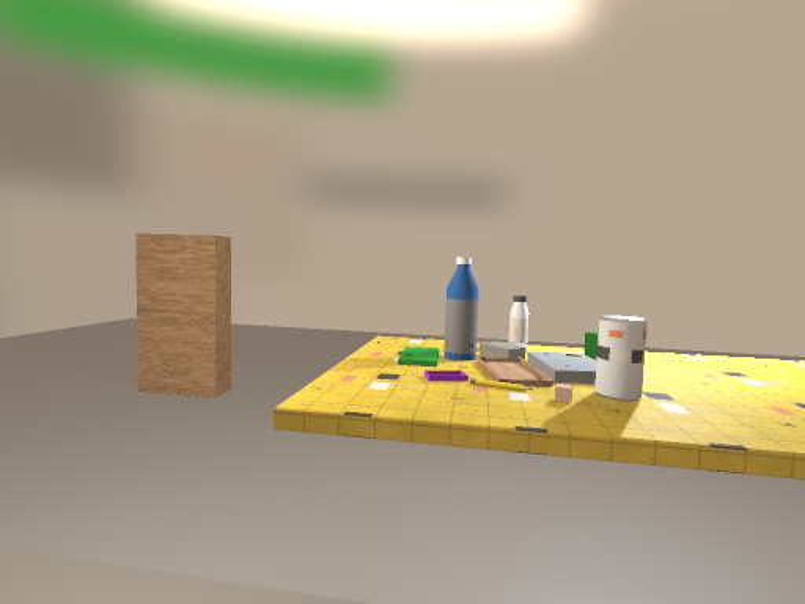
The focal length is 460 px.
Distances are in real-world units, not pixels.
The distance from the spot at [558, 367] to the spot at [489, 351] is 0.192 meters.
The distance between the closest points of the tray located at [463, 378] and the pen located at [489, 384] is 0.009 meters.
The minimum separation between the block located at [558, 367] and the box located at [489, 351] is 0.017 meters.
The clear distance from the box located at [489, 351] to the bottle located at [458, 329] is 0.024 meters.
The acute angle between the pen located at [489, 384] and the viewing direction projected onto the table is 66 deg.
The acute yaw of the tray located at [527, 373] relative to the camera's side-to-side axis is 88 deg.
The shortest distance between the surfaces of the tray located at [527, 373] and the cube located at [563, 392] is 0.062 meters.
